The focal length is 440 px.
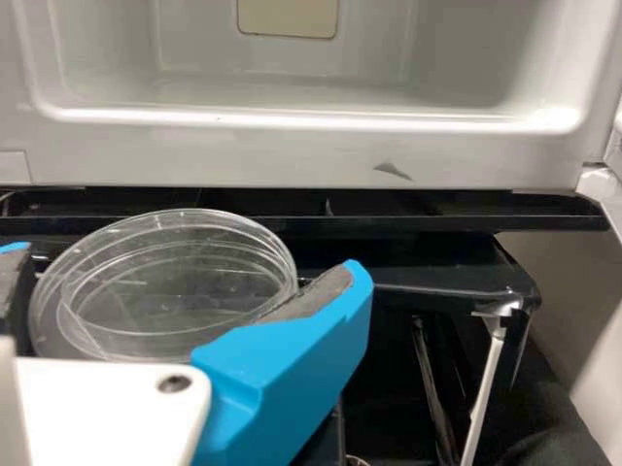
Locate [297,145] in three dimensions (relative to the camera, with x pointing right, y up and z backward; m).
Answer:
(-0.006, 0.044, -0.218)

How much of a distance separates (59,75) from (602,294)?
1.133 feet

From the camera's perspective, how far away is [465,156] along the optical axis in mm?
233

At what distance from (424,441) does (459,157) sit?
22.0cm

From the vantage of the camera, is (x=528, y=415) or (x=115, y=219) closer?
(x=115, y=219)

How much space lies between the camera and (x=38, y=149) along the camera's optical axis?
202mm

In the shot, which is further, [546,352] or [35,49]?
[546,352]

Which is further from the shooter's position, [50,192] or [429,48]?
[429,48]

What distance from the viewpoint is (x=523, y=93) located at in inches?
10.93

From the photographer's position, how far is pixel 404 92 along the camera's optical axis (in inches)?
16.61

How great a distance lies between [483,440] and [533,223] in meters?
0.130

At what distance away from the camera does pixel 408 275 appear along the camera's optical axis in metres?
0.233

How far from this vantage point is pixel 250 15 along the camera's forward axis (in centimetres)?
43.9

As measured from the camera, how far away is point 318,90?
0.423 m

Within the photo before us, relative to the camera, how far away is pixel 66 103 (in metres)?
0.207

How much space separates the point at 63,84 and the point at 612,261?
335mm

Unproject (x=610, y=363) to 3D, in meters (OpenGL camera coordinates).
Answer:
(0.193, -0.084, -0.281)
